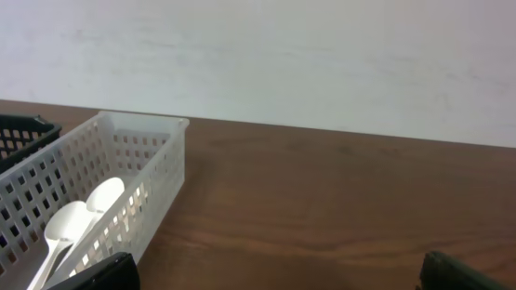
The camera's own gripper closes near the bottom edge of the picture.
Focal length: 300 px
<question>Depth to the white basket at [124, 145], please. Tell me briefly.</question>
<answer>The camera is 40.2 cm from the white basket at [124, 145].</answer>
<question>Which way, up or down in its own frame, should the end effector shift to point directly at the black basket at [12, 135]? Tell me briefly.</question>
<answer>It's down in the gripper's frame.</answer>
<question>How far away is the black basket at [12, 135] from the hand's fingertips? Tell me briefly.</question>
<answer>approx 42.7 cm</answer>
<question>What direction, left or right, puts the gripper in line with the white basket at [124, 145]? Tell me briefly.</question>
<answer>left</answer>
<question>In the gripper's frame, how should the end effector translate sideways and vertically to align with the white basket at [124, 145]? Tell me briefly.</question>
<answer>It's 20.2 cm to the left and 7.1 cm down.</answer>
